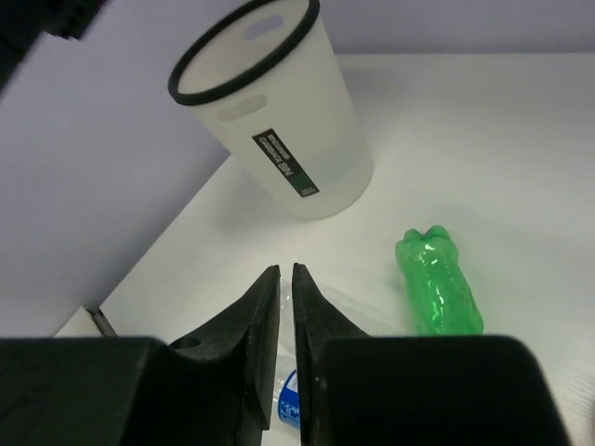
Estimate depth: the spot at (8, 228).
A: 57.3 centimeters
B: 340.7 centimeters
C: 188.0 centimeters
D: 103.8 centimeters
A
If I'm looking through this camera, how far away is the spot at (193, 98)?
A: 53.6 centimeters
B: 37.4 centimeters
B
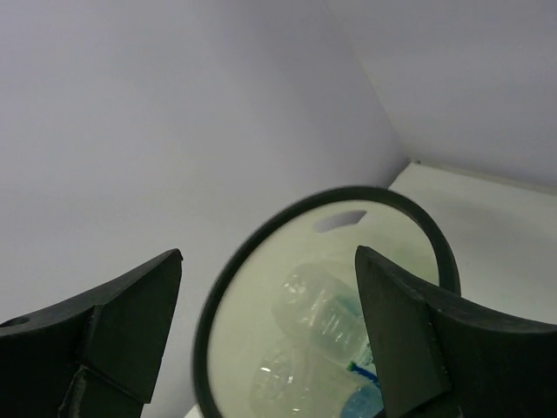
Estimate depth: the spot at (525, 281).
A: 38.5 centimeters
B: 88.2 centimeters
C: 58.3 centimeters
A
If I'm looking through this camera, how far away is the spot at (529, 316)?
A: 15.2 centimeters
B: 23.5 centimeters
C: 36.1 centimeters
C
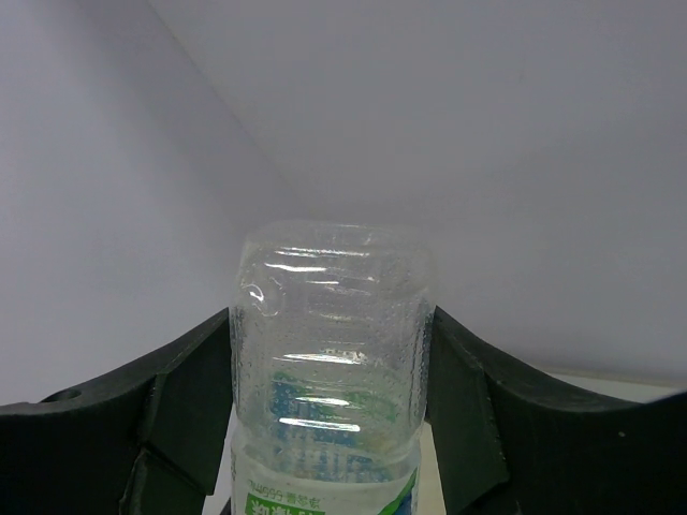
Estimate depth: the spot at (277, 461).
A: 21.2 centimeters
B: 13.2 centimeters
B
If I'm looking through this camera, how far away is the spot at (209, 437)?
A: 5.5 centimeters
B: 2.7 centimeters
C: 11.2 centimeters
D: 23.1 centimeters
C
